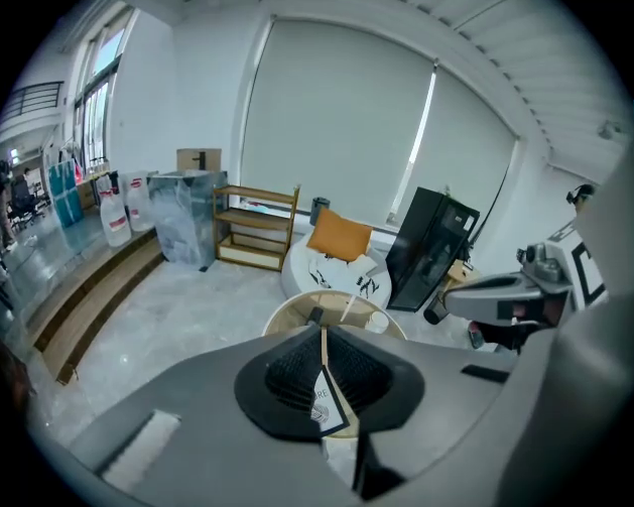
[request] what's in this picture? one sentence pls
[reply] A fisheye view from a gripper shows a bright room with a pale floor, a low shelf, a round white seat with an orange cushion, a tall black cabinet-like object and steps on the left.
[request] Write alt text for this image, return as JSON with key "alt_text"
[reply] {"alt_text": "Fisheye view past a dark gripper in a bright white room with a small shelf, an orange cushion and large windows with the blinds down"}
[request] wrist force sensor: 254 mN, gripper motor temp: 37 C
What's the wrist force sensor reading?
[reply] The wrist force sensor reads 254 mN.
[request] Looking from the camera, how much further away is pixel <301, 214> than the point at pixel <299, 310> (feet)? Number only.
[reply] 3.4
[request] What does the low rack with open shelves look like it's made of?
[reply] It looks like it's made of wood or bamboo.
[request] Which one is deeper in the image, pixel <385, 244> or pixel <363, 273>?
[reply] pixel <385, 244>
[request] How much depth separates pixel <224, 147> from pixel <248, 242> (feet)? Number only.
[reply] 1.5
